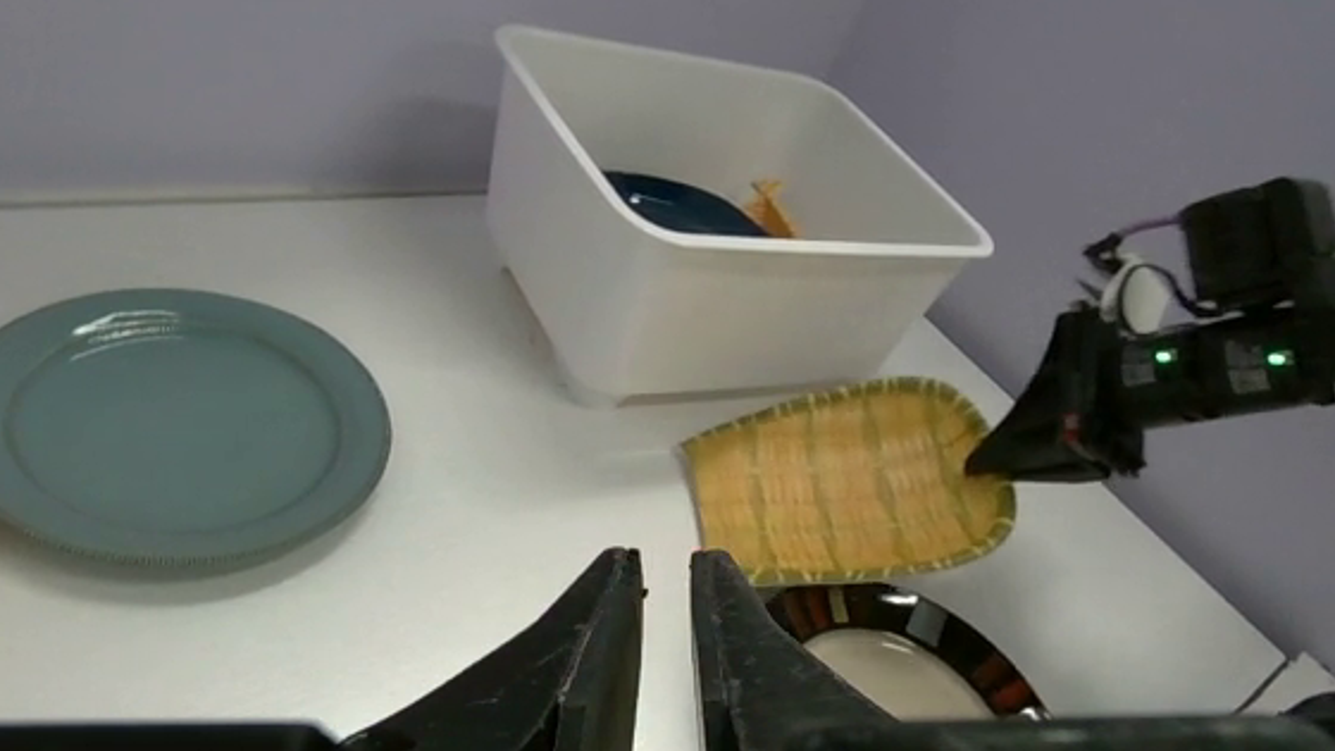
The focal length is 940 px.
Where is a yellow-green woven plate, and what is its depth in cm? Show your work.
Pixel: (842, 485)
Edge pixels: (699, 518), (963, 463)
Span in the image = √((963 − 699)² + (518 − 463)²) = 270 px
Actual span ≈ 17.9 cm
Distance from the camera = focal length × actual span ÷ span in the image = 940 × 17.9 ÷ 270 = 62.3 cm
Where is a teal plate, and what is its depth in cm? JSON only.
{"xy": [137, 427], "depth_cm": 50.5}
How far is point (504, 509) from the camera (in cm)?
57.3
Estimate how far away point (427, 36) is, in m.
0.711
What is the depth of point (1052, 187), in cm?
85.8
